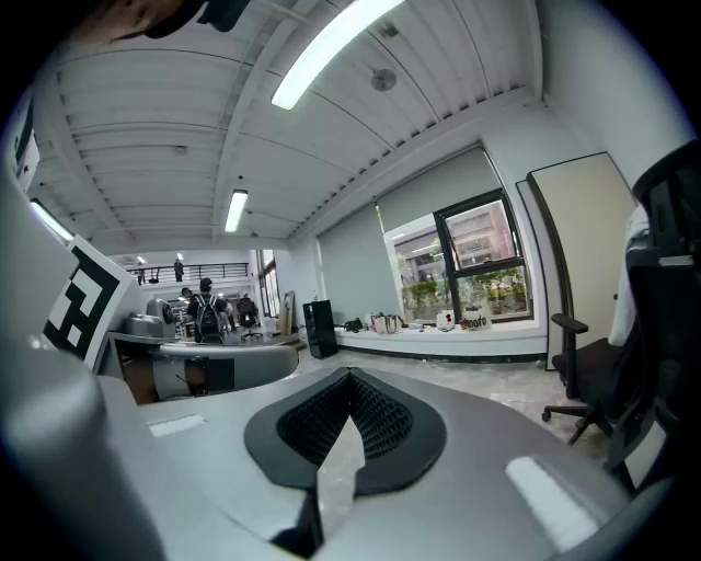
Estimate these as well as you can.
Not the pixel distance, the real one: how far is point (x=423, y=226) from point (x=331, y=428)? (Unit: metres) No need to be exact. Digits only.
=> 2.1
Length of the straight line joining point (x=321, y=198) and point (x=398, y=321)? (Unit: metres) No need to be exact. Digits only.
=> 2.1
From this vantage point, how far off is point (x=259, y=164)? (Unit: metres) No need to be exact. Digits only.
=> 1.6
How far does the camera sit from point (x=321, y=198)? (Unit: metres) No need to be exact. Digits only.
=> 2.4
Tell me the distance from the camera to point (x=360, y=268). (Unit: metres) No need to be exact. Digits only.
=> 2.5
Which has more distance from the camera: point (x=331, y=428) or point (x=423, y=226)?
=> point (x=423, y=226)
What's the length of the vector from point (x=360, y=268) to point (x=259, y=164)? (Unit: metres) No need to be exact. Digits only.
=> 1.9
